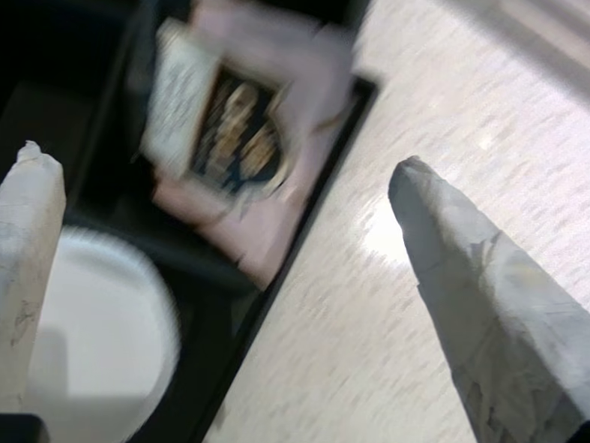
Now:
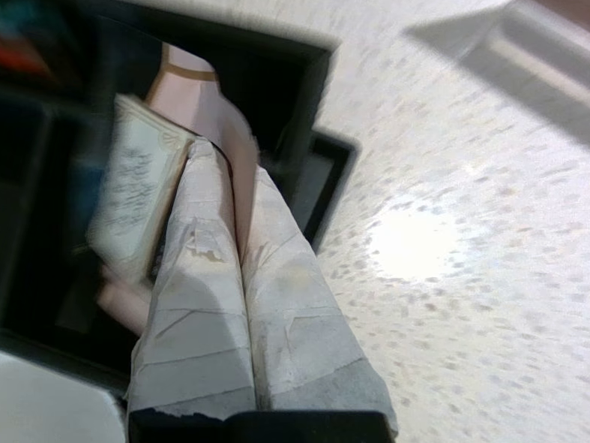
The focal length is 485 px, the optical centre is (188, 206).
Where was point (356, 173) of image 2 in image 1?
[376, 110]
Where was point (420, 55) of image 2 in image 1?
[441, 9]
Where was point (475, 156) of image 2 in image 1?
[481, 101]
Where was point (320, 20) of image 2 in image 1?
out of view
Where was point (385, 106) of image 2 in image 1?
[406, 53]
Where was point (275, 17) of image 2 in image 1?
out of view
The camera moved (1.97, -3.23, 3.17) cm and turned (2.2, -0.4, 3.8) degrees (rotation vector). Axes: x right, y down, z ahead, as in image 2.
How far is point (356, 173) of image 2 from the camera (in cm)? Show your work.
Same point in image 1: (376, 110)
Lens distortion: small
Without the rotation = (376, 110) rotated by (-2.2, 0.4, -3.8) degrees = (372, 117)
Parallax in y = 117 - 173 = -56 px
Pixels from centre = 117 - 206 = -89 px
Depth = (focal length · move down - pixels from centre · move ahead) / parallax = (485 · (-3.23) - (-89) · 3.17) / (-56) = (-1566.55 - (-282.13)) / (-56) = -1284.42 / (-56) = 22.9 cm
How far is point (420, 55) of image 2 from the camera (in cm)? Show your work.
Same point in image 1: (441, 9)
Lens distortion: small
Without the rotation = (441, 9) rotated by (-2.2, 0.4, -3.8) degrees = (429, 14)
Parallax in y = 14 - 55 = -41 px
Pixels from centre = 14 - 206 = -192 px
Depth = (focal length · move down - pixels from centre · move ahead) / parallax = (485 · (-3.23) - (-192) · 3.17) / (-41) = (-1566.55 - (-608.64)) / (-41) = -957.91 / (-41) = 23.4 cm
